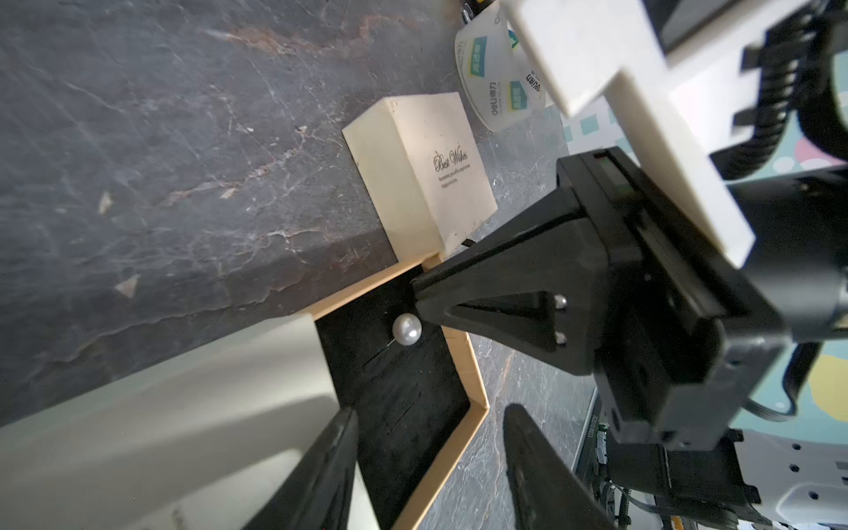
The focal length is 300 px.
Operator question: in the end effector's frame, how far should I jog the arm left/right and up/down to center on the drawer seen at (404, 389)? left 1.1cm, down 2.6cm
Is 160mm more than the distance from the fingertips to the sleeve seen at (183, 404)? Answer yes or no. yes
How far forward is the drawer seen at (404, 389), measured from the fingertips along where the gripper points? 3.5cm
